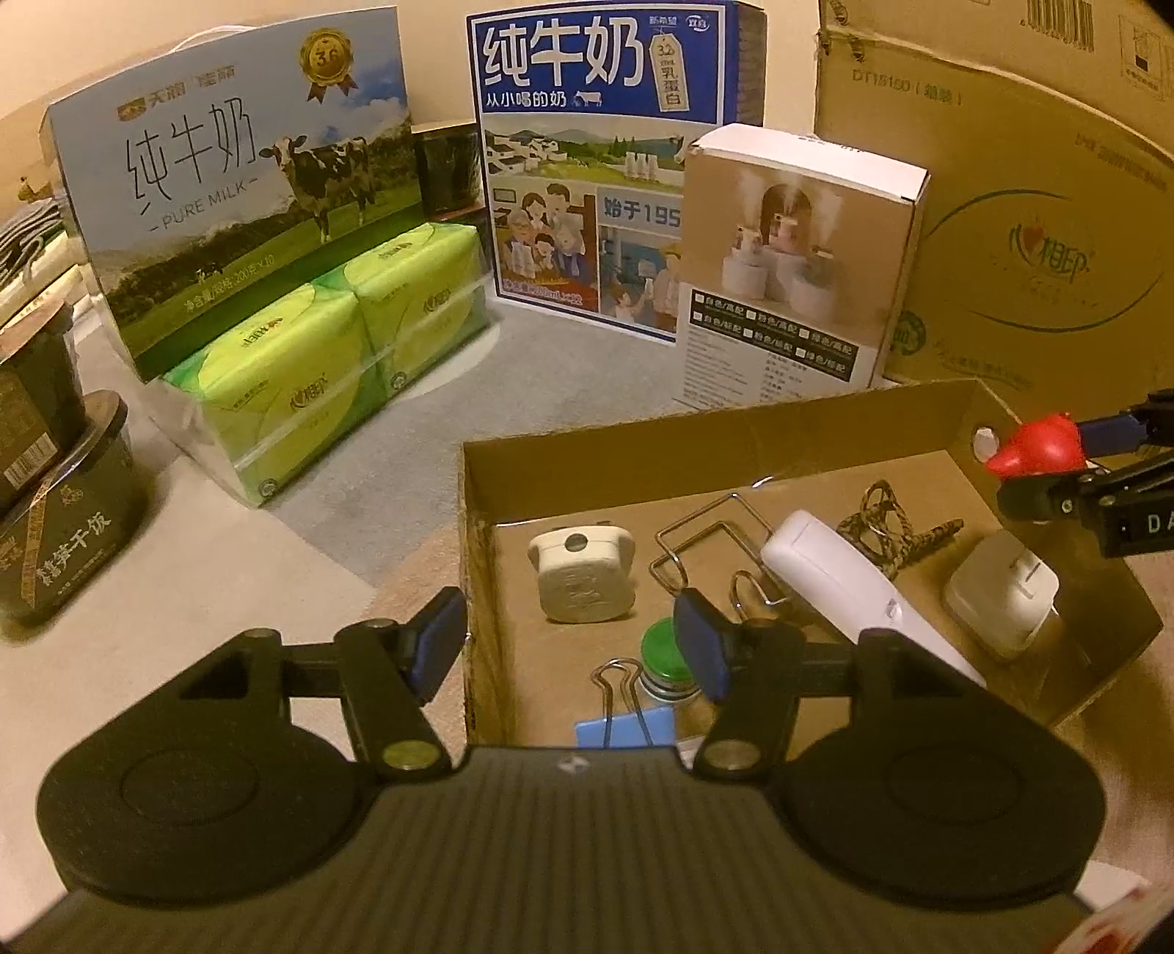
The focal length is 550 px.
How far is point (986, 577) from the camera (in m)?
0.223
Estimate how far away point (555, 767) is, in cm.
5.8
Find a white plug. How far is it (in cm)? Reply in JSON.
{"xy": [580, 564], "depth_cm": 22.4}
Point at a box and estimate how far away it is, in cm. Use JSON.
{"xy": [800, 230], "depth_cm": 25.1}
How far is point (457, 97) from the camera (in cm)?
104.3
